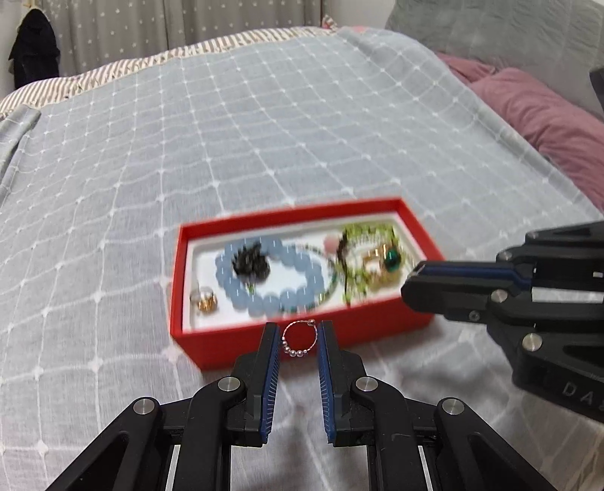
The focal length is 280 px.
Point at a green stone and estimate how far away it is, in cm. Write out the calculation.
Position in the image: (393, 256)
Edges: (392, 247), (392, 272)
Apparent size = 272 − 247 = 25 px
Real size ≈ 1.6 cm
Distance = focal length × real size ÷ apparent size = 280 × 1.6 ÷ 25 = 17.9 cm
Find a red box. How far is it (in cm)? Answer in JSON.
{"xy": [210, 348], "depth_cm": 14.8}
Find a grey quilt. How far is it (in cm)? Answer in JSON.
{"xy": [349, 115], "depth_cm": 51.7}
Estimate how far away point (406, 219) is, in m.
0.212
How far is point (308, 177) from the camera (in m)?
0.339
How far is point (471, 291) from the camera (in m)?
0.099
